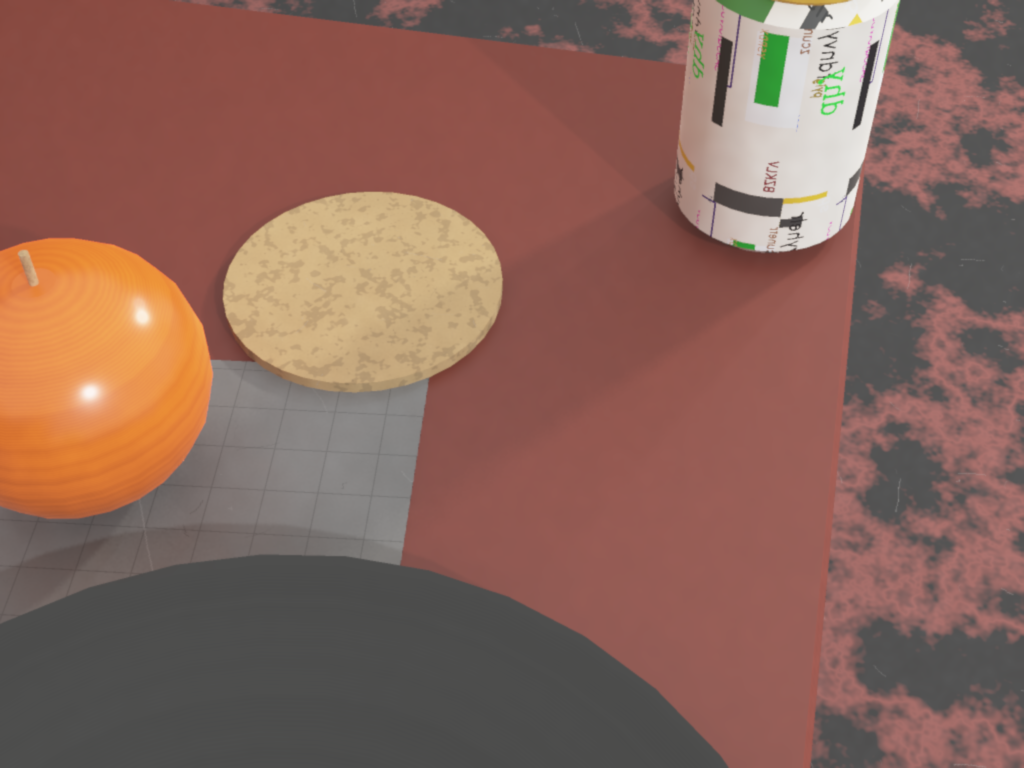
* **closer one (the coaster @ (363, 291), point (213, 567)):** Point (213, 567).
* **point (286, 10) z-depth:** 179.6 cm.
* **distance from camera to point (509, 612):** 34.2 cm.
